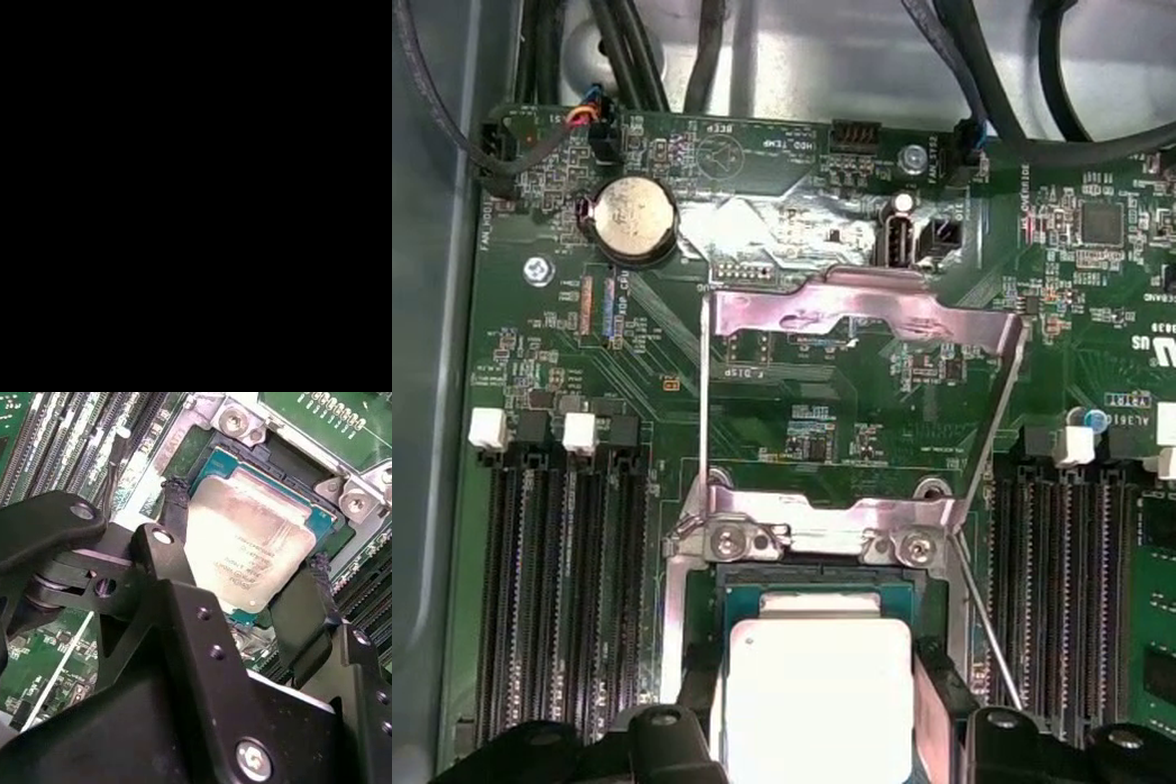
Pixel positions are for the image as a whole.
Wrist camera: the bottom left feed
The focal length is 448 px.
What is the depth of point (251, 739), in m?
0.064
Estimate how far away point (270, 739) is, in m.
0.066
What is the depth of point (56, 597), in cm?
10.0
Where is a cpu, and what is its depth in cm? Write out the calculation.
Position in the image: (242, 527)
Opposite edges: (188, 501), (295, 573)
Size in pixels = √((295 - 188)² + (573 - 501)²) = 129 px
Real size ≈ 4.3 cm
Depth = focal length · real size / size in pixels = 448 · 4.3 / 129 = 14.9 cm
